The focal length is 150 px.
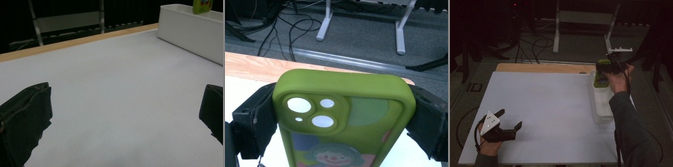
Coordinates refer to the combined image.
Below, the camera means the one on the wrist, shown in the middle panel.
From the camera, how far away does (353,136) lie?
91 millimetres

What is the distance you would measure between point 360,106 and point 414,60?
4.930ft

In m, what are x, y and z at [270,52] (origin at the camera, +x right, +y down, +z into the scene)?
(-0.596, -0.278, 1.307)

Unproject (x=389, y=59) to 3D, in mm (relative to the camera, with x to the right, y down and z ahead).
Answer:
(460, -212, 1378)

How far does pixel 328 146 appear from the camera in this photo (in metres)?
0.097

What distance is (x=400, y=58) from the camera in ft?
4.594

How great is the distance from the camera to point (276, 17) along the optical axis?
1600 mm

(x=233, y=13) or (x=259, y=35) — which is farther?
(x=259, y=35)

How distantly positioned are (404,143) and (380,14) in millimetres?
1743

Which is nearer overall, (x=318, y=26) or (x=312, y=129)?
(x=312, y=129)

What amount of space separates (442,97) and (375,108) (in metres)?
1.367

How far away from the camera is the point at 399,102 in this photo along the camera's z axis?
0.249ft

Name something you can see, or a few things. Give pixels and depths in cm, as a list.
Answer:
- lime-green phone case [343,117]: 8.0 cm

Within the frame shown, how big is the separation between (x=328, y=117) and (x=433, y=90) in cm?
136.8

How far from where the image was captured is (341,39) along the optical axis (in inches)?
58.13

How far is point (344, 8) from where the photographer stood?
5.809ft

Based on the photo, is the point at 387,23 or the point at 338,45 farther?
the point at 387,23

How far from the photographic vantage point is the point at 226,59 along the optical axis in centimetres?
41.4
